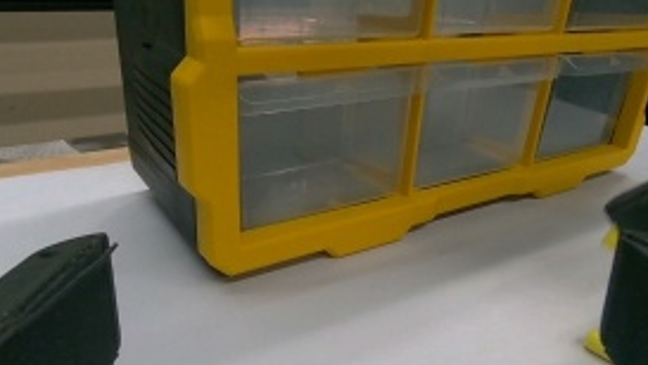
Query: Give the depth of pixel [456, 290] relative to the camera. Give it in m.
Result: 0.276 m.
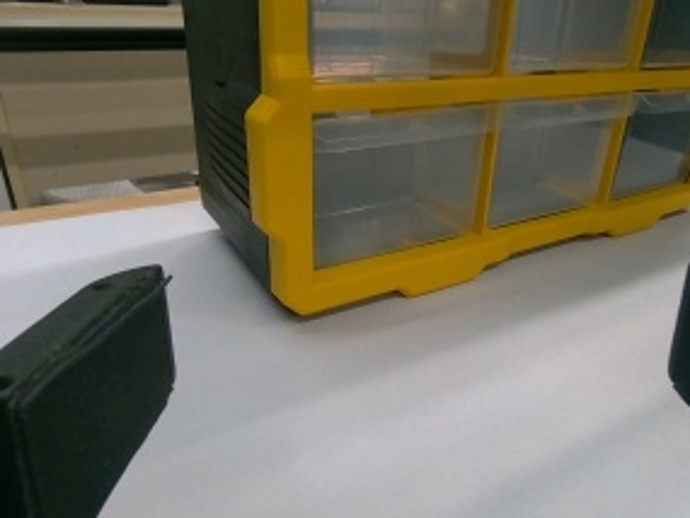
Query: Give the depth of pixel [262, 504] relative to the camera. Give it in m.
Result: 0.178 m.
